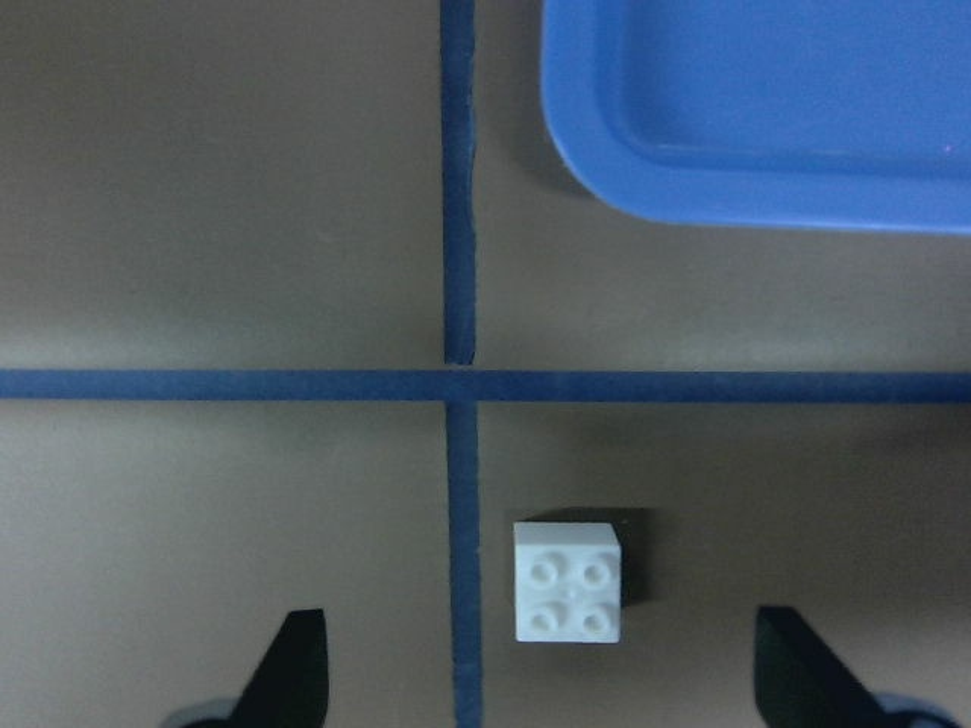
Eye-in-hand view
wrist cam says up or down from the gripper's centerline for the blue tray seen at 744,112?
Answer: up
what's the side-to-side gap from the fingers to the blue tray seen at 744,112
Report lengths in cm. Digits only. Use signs: + is left.
Answer: -6.3
Tell me how far into the scene the blue tray seen at 744,112 sits, measured from the camera. Report lengths in cm. Digits only.
Answer: 20.9
